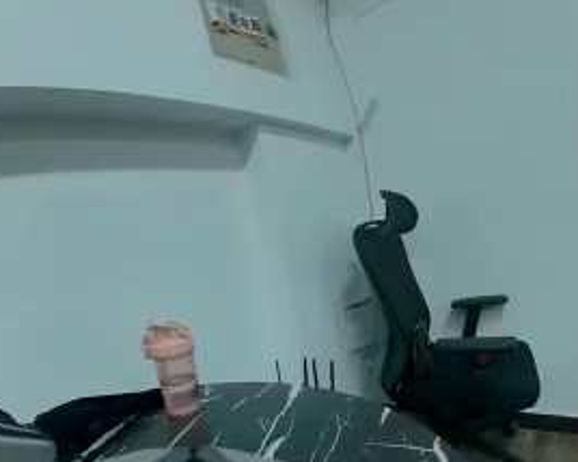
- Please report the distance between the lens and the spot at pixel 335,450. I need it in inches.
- Around 15.0 in
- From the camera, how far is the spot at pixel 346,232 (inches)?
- Around 60.7 in
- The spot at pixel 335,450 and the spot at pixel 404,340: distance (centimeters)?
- Around 80.0 cm
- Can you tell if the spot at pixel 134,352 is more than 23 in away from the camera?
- Yep
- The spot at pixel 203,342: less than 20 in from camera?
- Nope
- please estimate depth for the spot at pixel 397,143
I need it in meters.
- Around 1.609 m
